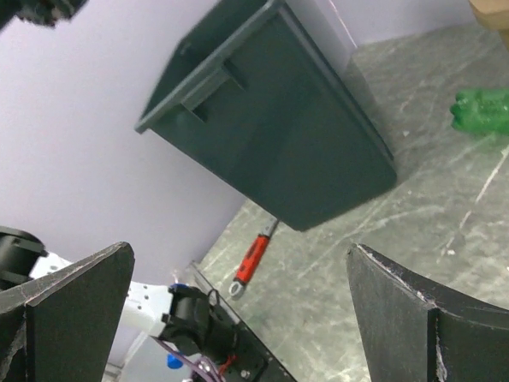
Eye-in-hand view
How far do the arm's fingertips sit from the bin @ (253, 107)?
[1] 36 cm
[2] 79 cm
1
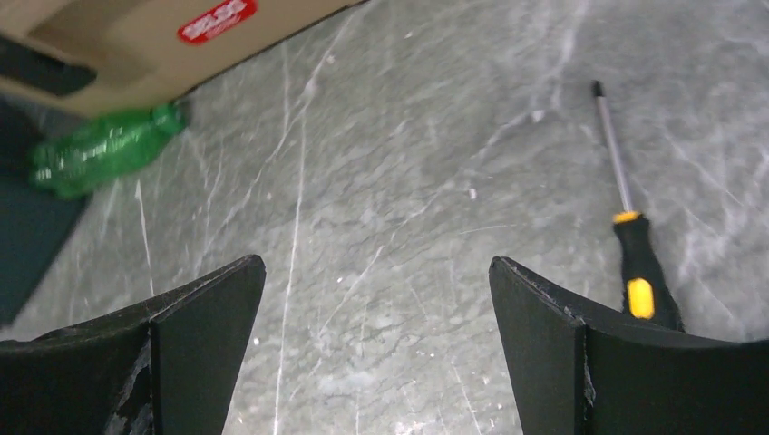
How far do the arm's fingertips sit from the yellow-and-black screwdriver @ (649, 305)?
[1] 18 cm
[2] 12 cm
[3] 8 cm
1
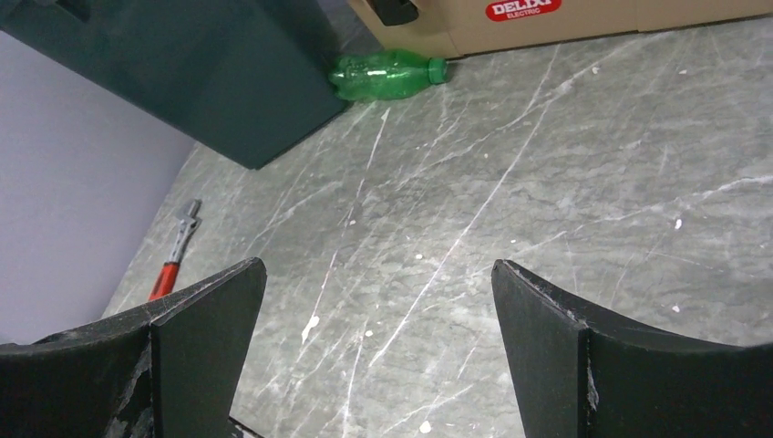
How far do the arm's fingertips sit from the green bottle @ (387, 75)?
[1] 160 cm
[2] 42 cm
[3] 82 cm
2
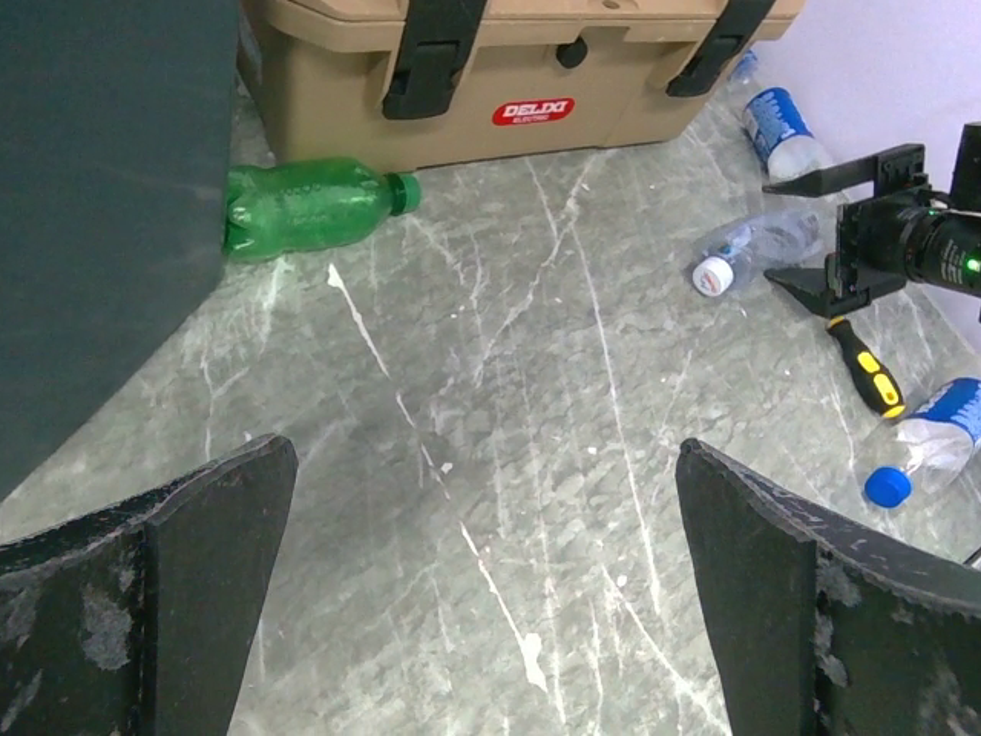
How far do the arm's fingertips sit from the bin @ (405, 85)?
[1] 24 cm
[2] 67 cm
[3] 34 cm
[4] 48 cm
3
